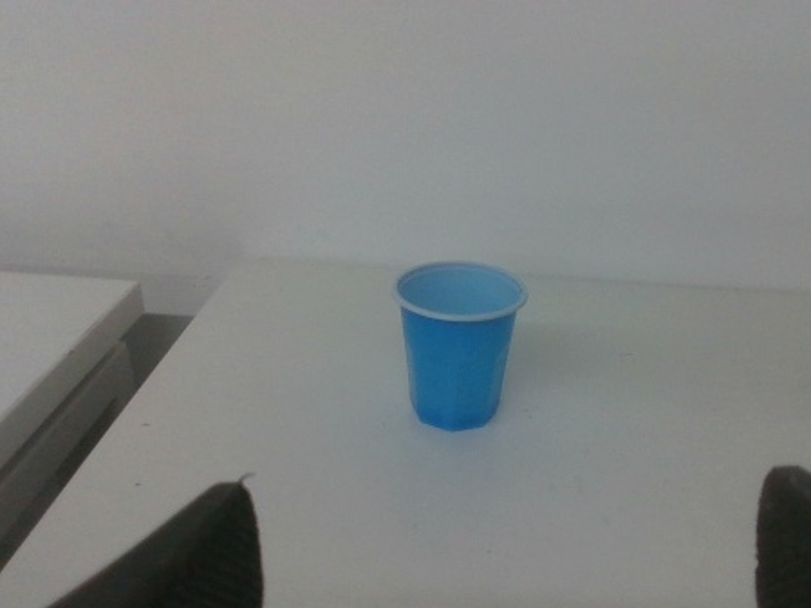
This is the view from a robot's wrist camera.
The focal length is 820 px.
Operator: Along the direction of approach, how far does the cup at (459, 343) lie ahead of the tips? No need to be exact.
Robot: 29 cm
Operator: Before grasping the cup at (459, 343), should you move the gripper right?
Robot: No
